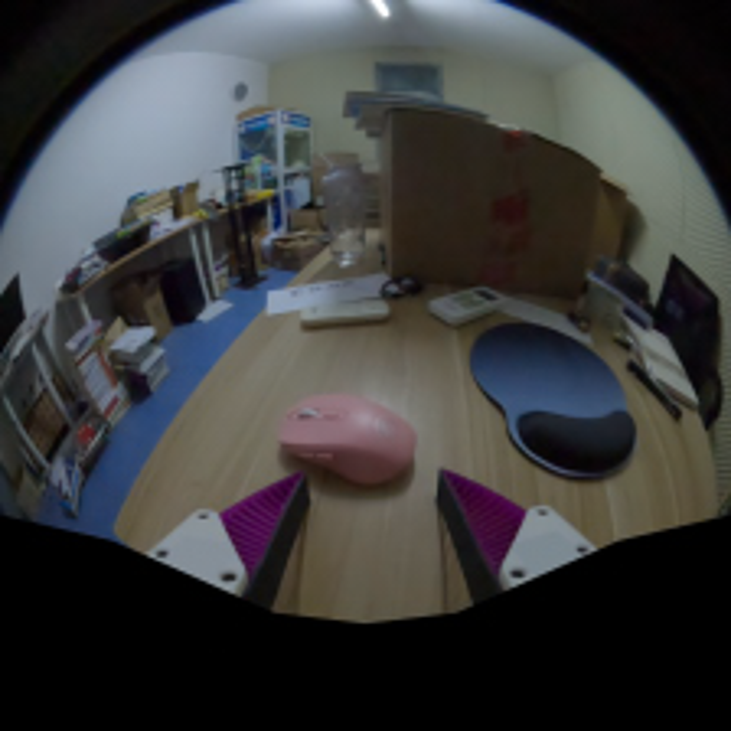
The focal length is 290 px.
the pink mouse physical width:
5.9 cm.
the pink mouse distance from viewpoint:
19.3 cm.
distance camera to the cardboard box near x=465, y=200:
38.0 cm.
